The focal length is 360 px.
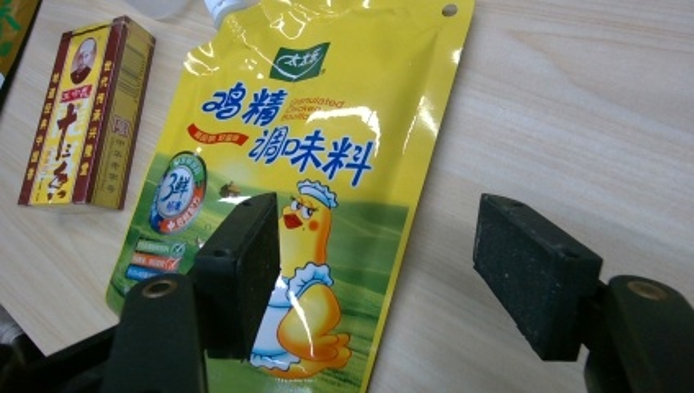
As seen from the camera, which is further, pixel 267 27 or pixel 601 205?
pixel 267 27

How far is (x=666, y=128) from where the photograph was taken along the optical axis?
12.9cm

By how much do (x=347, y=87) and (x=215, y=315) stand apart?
0.120 metres

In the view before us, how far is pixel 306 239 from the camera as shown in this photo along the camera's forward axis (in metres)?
0.147

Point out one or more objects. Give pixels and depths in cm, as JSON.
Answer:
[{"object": "yellow pouch", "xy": [313, 164], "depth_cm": 15.5}]

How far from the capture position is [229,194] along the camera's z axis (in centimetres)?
16.2

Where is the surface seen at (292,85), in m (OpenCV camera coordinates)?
(-0.026, -0.053, 0.172)

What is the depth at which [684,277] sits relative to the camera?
118 millimetres

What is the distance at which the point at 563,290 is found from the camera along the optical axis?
6.8cm

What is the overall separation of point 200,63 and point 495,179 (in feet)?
0.545

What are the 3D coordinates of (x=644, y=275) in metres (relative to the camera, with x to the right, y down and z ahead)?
(0.102, 0.028, 0.121)

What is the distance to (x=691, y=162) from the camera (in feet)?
0.407

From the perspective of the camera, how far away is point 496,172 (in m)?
0.146

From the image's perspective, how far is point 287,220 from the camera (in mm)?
151

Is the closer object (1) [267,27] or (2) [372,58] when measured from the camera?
(2) [372,58]

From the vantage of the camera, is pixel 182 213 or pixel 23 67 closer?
pixel 182 213

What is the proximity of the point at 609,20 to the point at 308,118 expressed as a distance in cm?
13.1

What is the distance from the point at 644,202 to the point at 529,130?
0.047 meters
